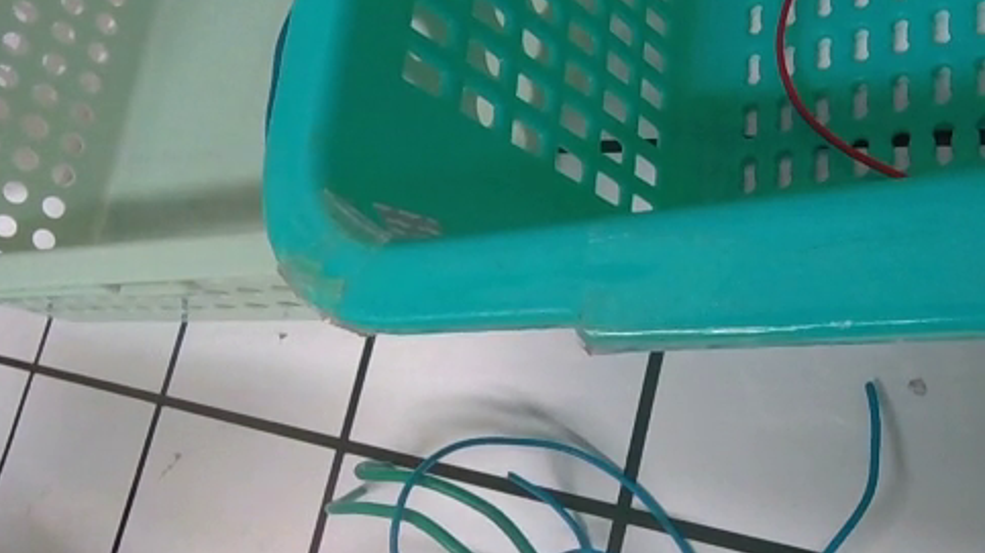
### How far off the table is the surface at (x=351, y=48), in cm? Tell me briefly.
It's 10.2 centimeters up.

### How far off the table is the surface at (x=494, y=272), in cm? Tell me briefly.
It's 10.5 centimeters up.

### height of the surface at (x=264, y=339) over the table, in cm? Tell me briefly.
It's 0.0 centimeters up.

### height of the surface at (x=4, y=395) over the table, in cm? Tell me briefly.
It's 0.0 centimeters up.

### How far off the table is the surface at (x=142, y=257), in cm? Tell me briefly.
It's 8.2 centimeters up.

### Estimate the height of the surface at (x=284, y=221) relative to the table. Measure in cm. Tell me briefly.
It's 10.5 centimeters up.

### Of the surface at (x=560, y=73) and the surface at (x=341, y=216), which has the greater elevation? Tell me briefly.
The surface at (x=341, y=216) is higher.

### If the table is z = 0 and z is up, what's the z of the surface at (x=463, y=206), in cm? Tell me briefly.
It's 7.5 centimeters up.

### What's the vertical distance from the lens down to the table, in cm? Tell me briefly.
The camera is at 18.5 centimeters.

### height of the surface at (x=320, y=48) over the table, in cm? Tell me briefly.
Its height is 10.5 centimeters.

